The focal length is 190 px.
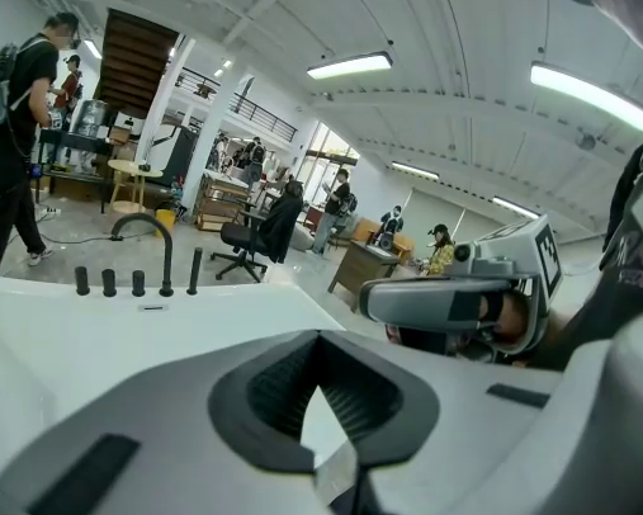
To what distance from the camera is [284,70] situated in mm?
1507

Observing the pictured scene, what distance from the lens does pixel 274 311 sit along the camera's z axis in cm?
58.0

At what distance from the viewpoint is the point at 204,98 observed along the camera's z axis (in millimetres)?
3050

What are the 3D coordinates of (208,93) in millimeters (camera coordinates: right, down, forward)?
(-2605, -3734, 3048)

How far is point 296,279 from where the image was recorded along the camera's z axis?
5.452ft

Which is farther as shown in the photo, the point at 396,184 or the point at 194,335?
the point at 396,184

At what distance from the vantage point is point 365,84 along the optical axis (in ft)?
4.45

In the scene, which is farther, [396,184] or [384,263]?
[396,184]

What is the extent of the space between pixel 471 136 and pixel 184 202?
9.680 feet

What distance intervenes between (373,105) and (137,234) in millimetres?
2325

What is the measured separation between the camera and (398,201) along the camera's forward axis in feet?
10.56

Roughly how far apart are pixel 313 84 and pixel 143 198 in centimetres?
216.8

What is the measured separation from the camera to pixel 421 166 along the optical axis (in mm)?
2532

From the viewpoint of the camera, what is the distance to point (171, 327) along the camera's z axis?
14.68 inches

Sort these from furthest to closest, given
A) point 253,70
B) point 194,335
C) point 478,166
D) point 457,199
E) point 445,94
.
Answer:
point 457,199
point 478,166
point 253,70
point 445,94
point 194,335

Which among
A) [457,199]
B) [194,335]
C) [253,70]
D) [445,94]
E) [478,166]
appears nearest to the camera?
[194,335]

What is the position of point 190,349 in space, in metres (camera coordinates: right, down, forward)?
(-0.288, 0.213, 0.361)

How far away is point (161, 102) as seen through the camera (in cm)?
115.8

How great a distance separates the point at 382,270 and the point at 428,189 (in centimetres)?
258.7

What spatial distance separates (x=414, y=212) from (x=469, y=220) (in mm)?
998

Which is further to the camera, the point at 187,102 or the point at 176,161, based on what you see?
the point at 187,102

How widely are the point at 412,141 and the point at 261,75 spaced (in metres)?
2.03

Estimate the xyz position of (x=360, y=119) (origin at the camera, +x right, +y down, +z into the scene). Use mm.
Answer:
(543, -1827, 2151)
